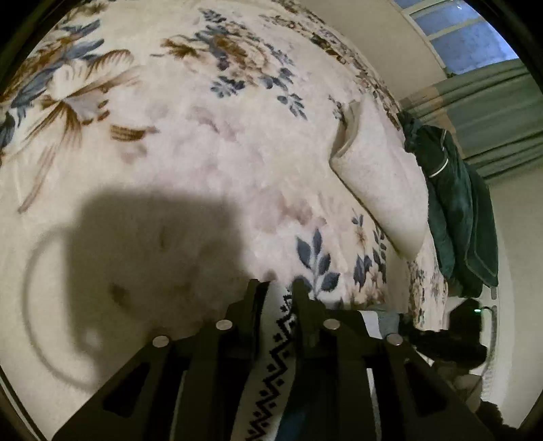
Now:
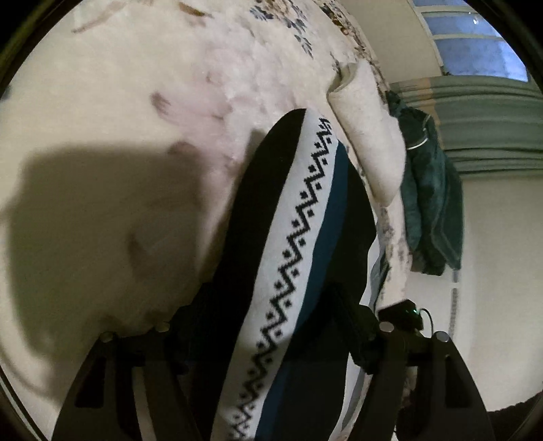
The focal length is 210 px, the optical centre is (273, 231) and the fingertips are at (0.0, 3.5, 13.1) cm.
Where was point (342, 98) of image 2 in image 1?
[348, 164]
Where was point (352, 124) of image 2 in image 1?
[363, 189]
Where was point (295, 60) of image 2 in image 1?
[281, 138]
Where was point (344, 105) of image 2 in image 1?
[351, 171]
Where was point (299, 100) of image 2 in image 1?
[291, 198]
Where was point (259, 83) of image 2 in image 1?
[231, 208]
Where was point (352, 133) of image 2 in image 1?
[364, 198]
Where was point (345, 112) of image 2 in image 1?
[354, 179]
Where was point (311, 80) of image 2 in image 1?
[306, 154]
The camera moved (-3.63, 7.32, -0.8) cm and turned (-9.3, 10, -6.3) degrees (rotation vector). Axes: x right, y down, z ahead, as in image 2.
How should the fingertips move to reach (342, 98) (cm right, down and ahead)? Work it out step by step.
In image 1: (348, 164)
Lens distortion: too large to triangulate
Estimated depth ≈ 23.3 cm
Right of the camera ≈ 9.5 cm
Down from the camera ≈ -18.1 cm
Offset = (right, down, depth) - fingertips = (9.5, -18.1, 23.3) - (0.0, 3.5, 13.1) = (9.5, -21.6, 10.2) cm
Is that point where the fingertips would close? no
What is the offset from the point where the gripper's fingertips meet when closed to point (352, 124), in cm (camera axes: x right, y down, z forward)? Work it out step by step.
In image 1: (363, 189)
Lens distortion: too large to triangulate
Estimated depth ≈ 25.9 cm
Right of the camera ≈ 11.5 cm
Down from the camera ≈ -15.4 cm
Offset = (right, down, depth) - fingertips = (11.5, -15.4, 25.9) - (0.0, 3.5, 13.1) = (11.5, -18.9, 12.8) cm
Is that point where the fingertips would close? no
